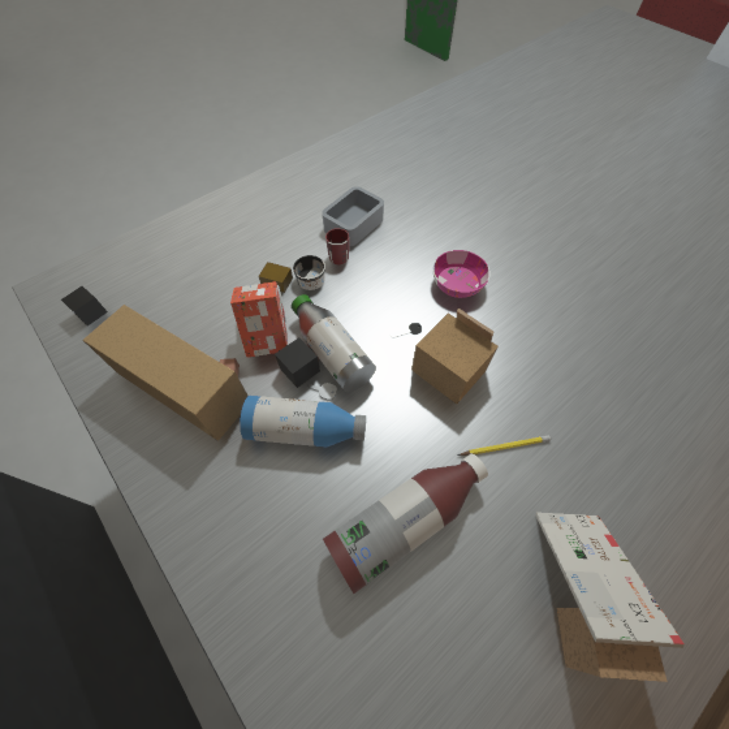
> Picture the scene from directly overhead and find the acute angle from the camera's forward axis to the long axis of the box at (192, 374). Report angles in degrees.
58°.
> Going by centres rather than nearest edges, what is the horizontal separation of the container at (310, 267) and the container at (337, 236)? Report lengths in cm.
6.4 cm.
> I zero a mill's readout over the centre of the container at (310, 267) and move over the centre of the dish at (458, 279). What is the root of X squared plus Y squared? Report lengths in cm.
23.0 cm.
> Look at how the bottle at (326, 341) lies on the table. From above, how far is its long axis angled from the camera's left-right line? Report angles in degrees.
55°.
